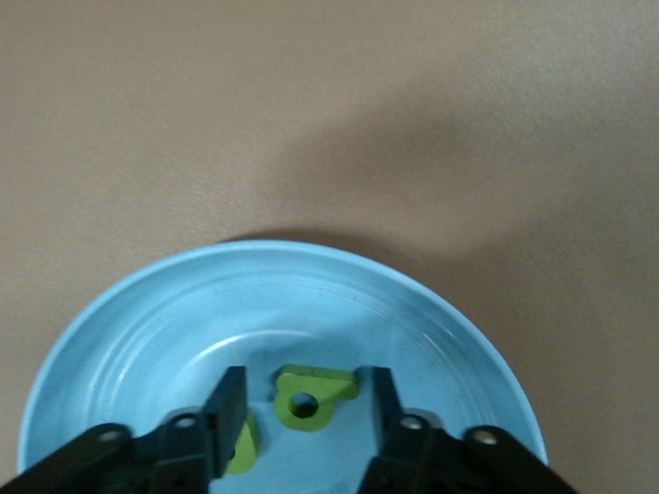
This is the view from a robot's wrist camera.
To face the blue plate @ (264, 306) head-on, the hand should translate 0.017 meters to the left and 0.041 meters up.
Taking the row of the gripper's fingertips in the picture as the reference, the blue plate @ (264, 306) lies above it.
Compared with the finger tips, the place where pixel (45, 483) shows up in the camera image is lower.
